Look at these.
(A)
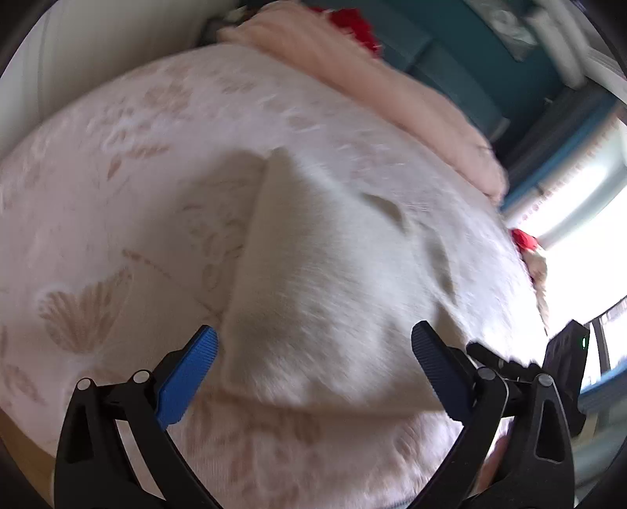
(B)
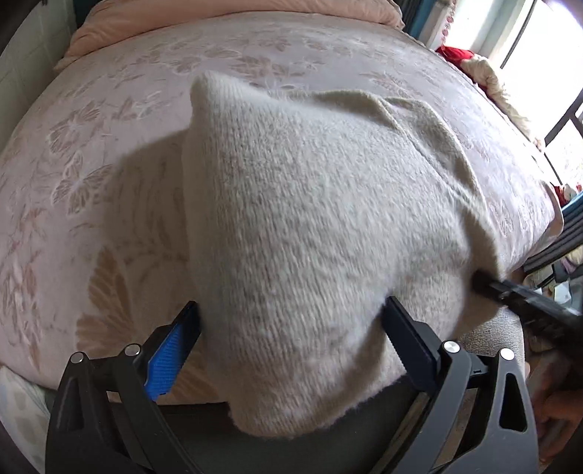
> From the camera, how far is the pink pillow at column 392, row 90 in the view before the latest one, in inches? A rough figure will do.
29 in
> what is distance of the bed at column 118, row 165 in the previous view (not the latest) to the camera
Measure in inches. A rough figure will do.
7 in
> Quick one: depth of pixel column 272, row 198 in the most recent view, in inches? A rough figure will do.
4 in
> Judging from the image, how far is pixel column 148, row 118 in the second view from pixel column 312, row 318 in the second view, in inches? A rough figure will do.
12 in
